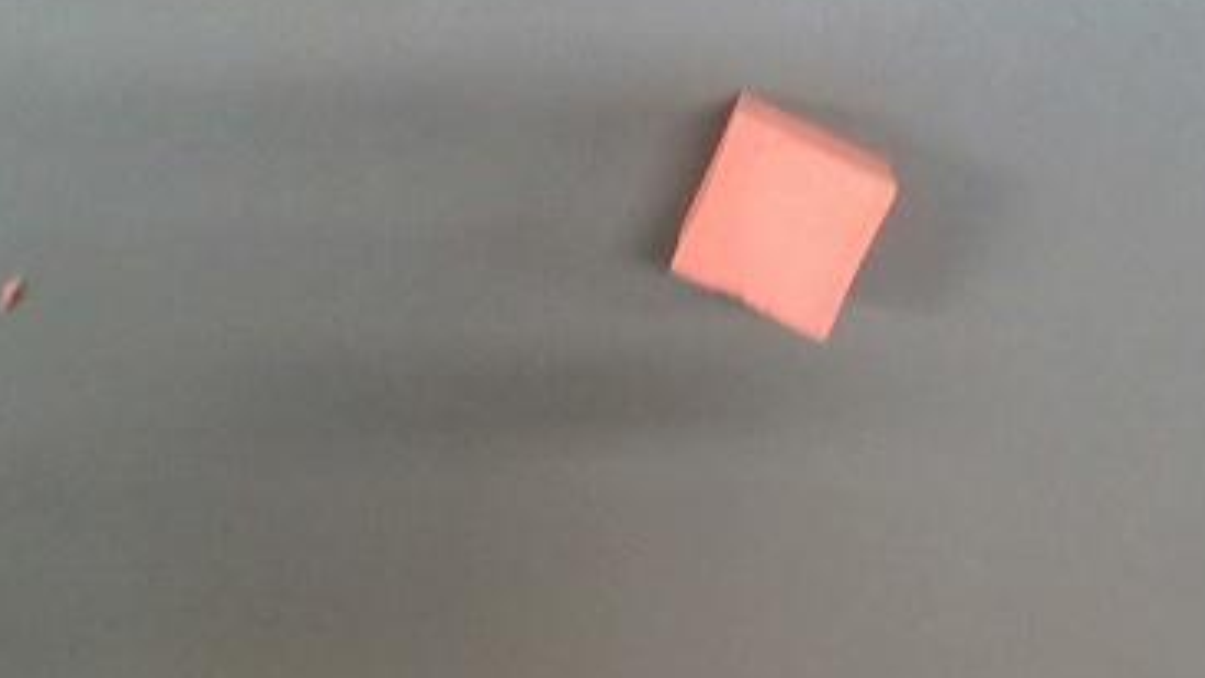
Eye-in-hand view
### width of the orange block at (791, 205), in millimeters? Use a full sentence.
The orange block at (791, 205) measures 62 millimeters across.

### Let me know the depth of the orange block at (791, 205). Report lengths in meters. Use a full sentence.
From the viewpoint of this photo, the orange block at (791, 205) is 0.455 meters away.

